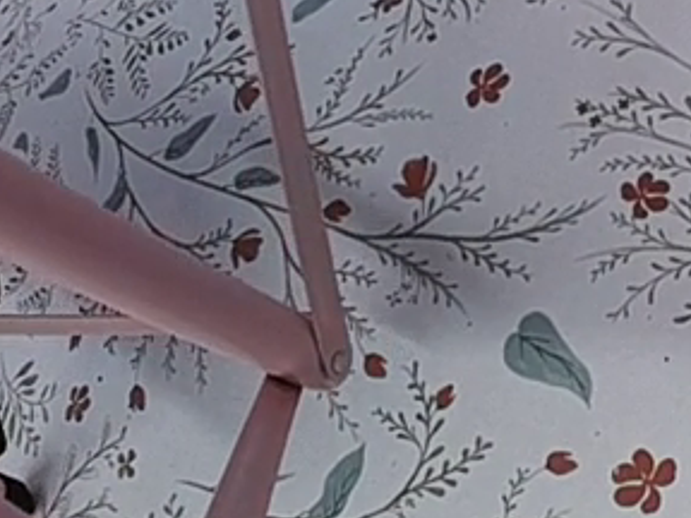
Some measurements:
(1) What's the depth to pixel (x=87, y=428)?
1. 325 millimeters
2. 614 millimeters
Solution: 1
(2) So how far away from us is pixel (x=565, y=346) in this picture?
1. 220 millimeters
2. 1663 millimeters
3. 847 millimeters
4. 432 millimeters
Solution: 1
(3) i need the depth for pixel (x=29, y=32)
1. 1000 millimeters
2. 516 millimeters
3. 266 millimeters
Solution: 2
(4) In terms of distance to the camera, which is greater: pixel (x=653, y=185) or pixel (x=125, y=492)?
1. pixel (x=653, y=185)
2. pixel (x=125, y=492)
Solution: 2
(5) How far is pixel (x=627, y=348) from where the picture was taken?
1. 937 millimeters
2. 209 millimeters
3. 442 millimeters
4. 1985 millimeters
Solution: 2
